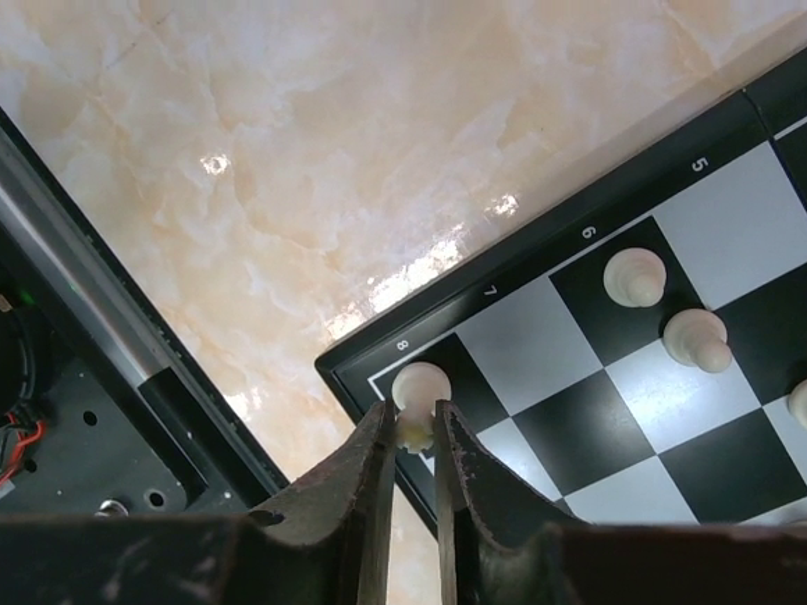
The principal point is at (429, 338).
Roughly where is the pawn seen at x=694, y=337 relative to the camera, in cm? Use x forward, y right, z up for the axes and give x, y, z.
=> (14.1, 6.9, 0.0)
